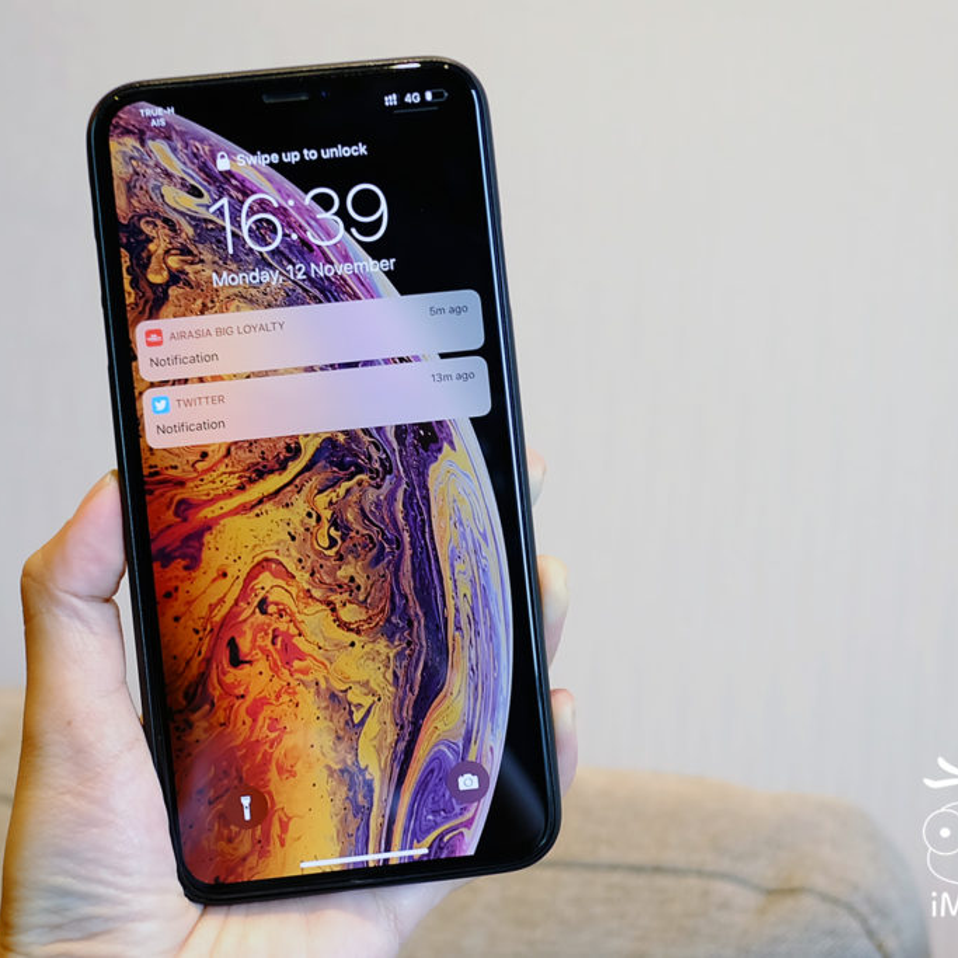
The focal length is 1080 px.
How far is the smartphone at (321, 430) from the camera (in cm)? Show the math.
Opposite edges: (284, 67), (363, 886)
True span across the line of sight ~ 15.8 cm
Span in pixels = sqrt((363 - 284)**2 + (886 - 67)**2) = 823 px
Distance = focal length * true span / span in pixels = 1080 * 15.8 / 823 = 20.7 cm
